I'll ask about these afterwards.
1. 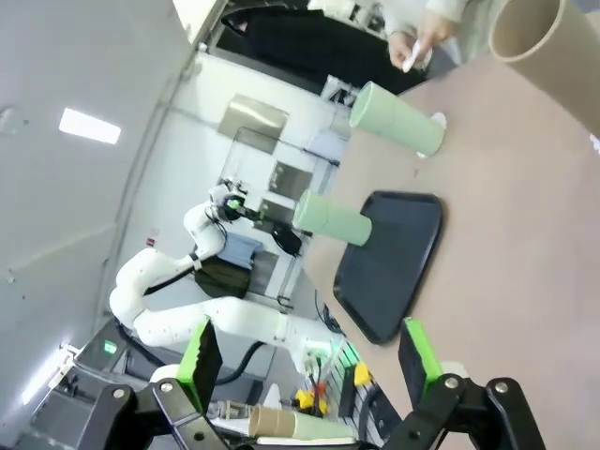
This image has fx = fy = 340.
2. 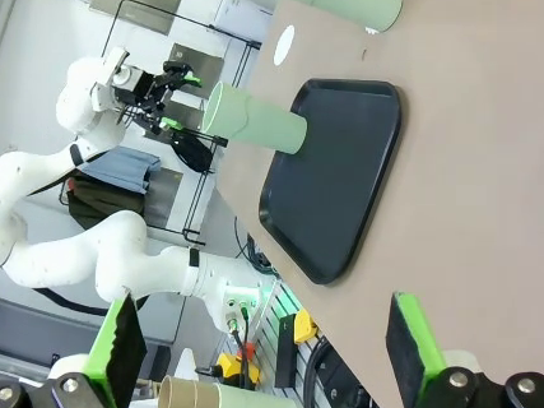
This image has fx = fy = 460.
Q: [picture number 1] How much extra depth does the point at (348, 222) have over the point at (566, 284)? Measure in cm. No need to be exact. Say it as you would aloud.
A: Forty-seven centimetres.
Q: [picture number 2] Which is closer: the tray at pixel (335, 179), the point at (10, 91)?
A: The tray at pixel (335, 179).
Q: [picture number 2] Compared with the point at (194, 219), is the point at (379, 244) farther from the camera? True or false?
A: False.
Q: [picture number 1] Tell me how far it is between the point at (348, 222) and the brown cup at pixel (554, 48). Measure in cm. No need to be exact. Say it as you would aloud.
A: Fifty-eight centimetres.
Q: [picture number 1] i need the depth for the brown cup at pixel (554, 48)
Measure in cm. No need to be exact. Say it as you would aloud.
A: Sixteen centimetres.
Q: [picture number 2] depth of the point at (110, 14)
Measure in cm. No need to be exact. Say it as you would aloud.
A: Three hundred eighty-six centimetres.
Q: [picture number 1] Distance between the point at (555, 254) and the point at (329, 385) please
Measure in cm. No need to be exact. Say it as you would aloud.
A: Eighty-five centimetres.
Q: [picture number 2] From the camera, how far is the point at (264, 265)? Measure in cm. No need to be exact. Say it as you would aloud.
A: One hundred eight centimetres.
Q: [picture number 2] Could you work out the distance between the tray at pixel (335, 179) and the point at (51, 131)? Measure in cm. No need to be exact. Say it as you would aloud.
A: Four hundred one centimetres.
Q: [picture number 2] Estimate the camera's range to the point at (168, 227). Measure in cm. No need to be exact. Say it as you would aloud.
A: Four hundred fifty centimetres.
